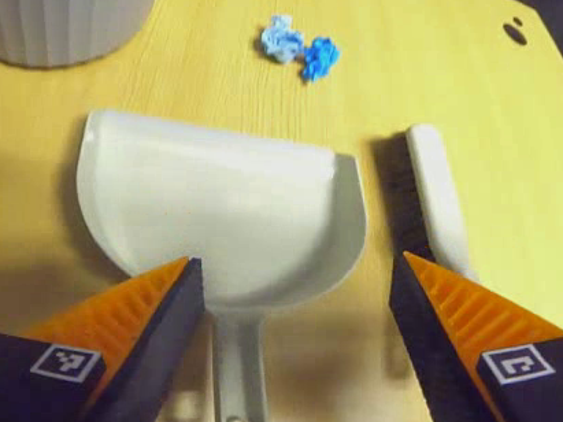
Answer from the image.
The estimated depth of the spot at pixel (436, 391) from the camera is 0.104 meters.
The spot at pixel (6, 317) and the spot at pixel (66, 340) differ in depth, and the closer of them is the spot at pixel (66, 340).
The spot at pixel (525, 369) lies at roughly 0.076 meters from the camera.
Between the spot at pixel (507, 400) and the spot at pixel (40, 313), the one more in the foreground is the spot at pixel (507, 400).
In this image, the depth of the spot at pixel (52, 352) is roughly 0.084 meters.
